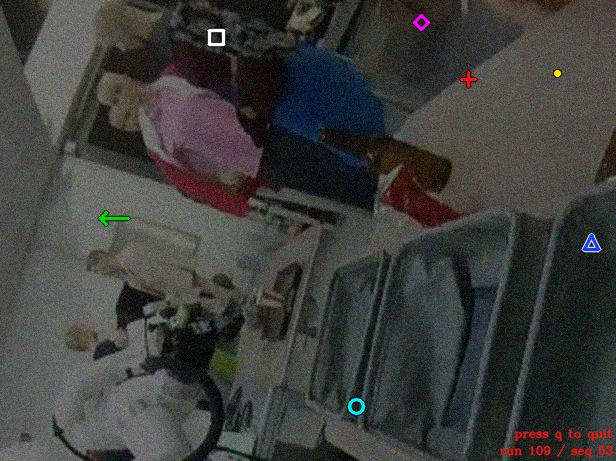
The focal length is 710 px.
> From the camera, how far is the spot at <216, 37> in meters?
About 2.306m
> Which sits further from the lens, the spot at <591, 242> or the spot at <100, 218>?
The spot at <100, 218>
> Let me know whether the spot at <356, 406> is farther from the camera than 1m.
Nope
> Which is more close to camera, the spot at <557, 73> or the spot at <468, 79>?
The spot at <557, 73>
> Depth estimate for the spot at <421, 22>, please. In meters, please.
About 4.671m
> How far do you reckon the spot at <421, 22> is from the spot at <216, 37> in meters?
About 2.705m
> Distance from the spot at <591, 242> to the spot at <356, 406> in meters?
About 0.421m
